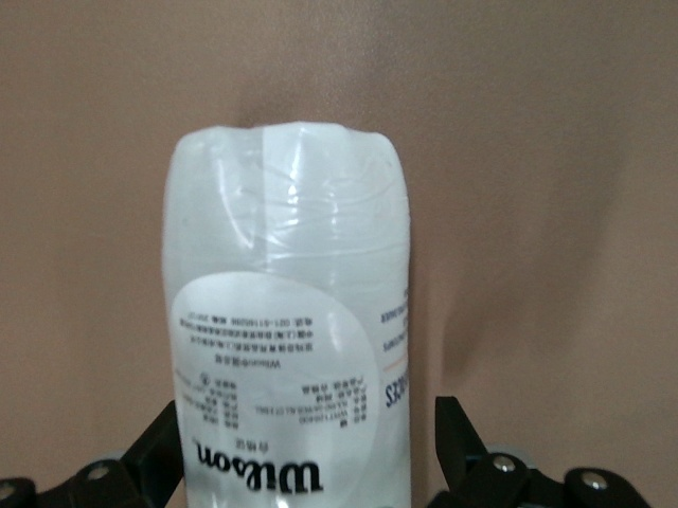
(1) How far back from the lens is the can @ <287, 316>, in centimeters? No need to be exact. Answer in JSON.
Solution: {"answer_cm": 10}
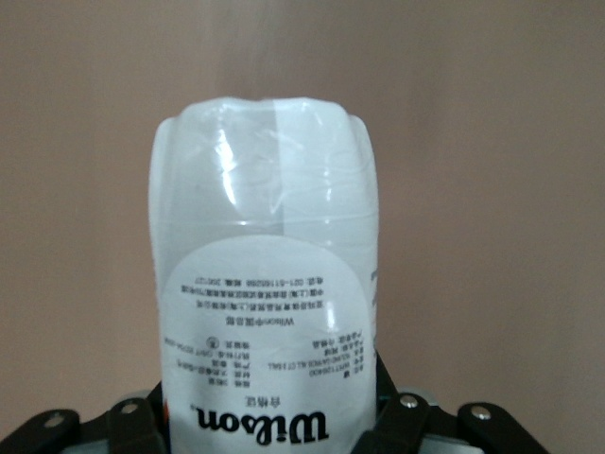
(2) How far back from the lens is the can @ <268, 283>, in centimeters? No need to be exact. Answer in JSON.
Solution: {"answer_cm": 10}
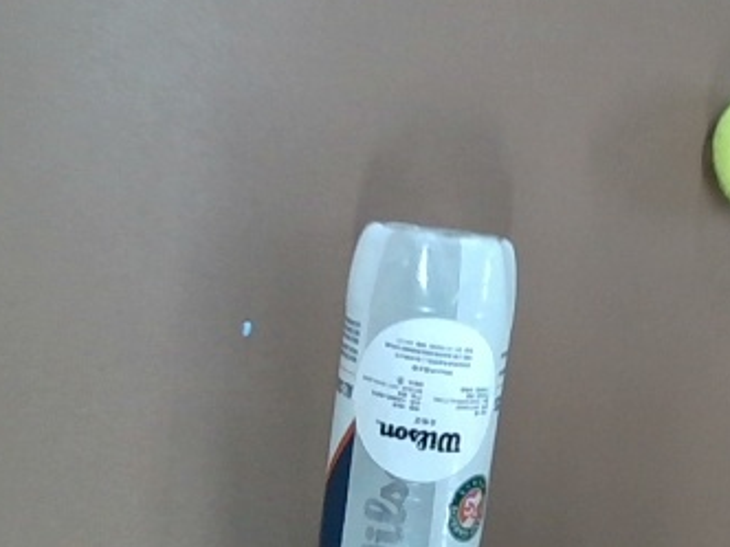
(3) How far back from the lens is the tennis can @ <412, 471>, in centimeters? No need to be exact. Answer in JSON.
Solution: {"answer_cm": 36}
